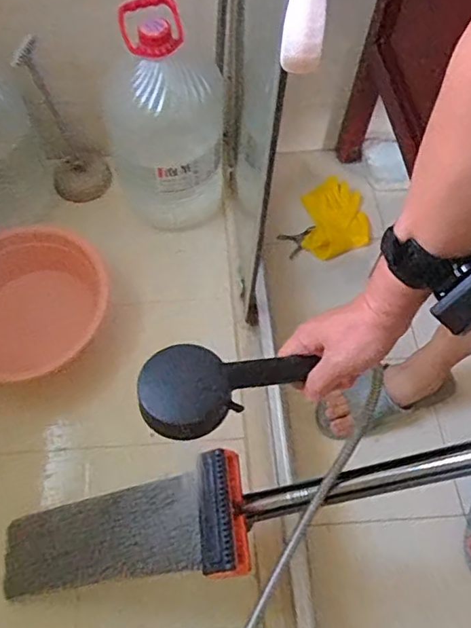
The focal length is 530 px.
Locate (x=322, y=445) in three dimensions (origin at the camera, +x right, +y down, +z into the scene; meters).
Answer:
(0.165, 0.251, 1.067)

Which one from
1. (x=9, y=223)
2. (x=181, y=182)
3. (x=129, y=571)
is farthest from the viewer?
(x=9, y=223)

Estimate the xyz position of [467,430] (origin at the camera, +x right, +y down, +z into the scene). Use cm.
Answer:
(44.7, 22.2, 108.3)

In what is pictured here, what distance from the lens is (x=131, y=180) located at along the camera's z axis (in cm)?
110.6

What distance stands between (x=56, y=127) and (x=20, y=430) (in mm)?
665

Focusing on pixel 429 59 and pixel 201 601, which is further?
pixel 429 59

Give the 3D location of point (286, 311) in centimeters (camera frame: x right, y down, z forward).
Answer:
(11.5, -0.7, 123.4)

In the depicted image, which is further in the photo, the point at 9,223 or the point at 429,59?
the point at 9,223

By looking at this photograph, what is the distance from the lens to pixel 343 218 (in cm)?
127.7

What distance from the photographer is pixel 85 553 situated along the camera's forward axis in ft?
2.708

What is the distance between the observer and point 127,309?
1117 mm

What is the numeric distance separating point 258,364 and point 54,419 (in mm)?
681

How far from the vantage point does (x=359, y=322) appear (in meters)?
0.490

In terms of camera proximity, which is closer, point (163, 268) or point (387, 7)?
point (387, 7)

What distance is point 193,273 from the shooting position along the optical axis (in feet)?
3.918

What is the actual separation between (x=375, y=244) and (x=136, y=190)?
0.572 meters

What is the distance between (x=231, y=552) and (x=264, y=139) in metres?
0.809

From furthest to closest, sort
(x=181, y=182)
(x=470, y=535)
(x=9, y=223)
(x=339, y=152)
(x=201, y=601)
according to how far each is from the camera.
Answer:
(x=339, y=152) → (x=9, y=223) → (x=181, y=182) → (x=470, y=535) → (x=201, y=601)

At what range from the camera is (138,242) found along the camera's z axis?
3.898ft

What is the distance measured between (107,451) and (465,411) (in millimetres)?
698

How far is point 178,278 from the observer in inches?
46.56

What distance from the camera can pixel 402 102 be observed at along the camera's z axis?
1066mm

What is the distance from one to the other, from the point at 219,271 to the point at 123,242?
228 mm
